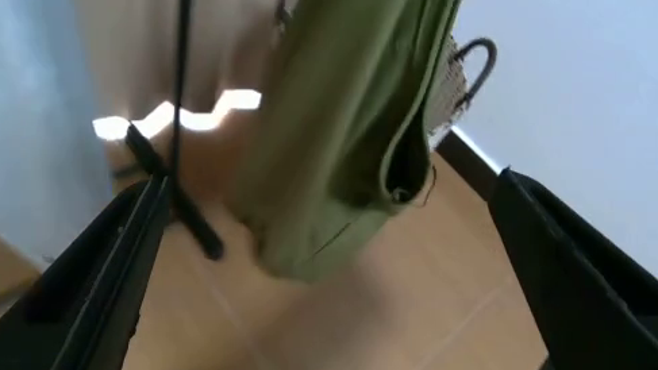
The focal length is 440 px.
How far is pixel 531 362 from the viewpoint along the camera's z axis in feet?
3.416

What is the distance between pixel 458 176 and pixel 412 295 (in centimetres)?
45.5

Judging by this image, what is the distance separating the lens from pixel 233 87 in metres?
1.167

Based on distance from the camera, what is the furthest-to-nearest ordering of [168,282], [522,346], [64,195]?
[522,346], [168,282], [64,195]

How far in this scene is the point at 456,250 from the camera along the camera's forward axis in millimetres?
1169

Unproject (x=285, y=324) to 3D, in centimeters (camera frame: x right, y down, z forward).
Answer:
(-9.0, 28.8, 89.5)

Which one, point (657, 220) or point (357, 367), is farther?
point (657, 220)

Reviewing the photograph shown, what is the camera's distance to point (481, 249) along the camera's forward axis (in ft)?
3.947

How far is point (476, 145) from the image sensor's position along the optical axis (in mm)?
1353

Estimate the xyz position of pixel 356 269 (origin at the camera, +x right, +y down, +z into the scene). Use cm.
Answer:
(6.1, 19.7, 103.7)

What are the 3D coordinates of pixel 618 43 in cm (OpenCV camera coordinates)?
(62.5, -30.6, 101.7)

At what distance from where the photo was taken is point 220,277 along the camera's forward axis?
909mm

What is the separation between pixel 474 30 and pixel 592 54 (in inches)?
11.25

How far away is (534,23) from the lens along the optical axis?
43.85 inches

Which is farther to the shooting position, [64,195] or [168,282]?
[168,282]

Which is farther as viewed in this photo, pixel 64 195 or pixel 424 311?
pixel 424 311

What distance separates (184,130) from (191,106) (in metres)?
0.064

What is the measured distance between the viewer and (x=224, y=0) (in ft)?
3.040

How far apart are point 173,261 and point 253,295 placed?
0.593 feet

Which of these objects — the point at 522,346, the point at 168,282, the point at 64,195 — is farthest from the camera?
the point at 522,346

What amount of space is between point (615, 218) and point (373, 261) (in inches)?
25.60

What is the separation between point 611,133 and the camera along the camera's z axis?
110.4 centimetres

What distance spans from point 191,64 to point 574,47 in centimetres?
88.4
